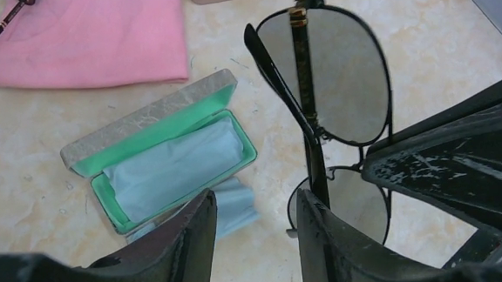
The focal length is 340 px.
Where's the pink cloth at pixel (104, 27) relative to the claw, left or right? left
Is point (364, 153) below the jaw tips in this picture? no
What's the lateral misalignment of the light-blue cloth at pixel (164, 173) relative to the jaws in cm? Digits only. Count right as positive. -9.4
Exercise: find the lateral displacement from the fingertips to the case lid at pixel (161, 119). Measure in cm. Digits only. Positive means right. -8.0
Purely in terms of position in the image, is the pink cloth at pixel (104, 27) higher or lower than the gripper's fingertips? higher
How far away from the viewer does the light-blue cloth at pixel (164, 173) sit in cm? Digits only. 34.8
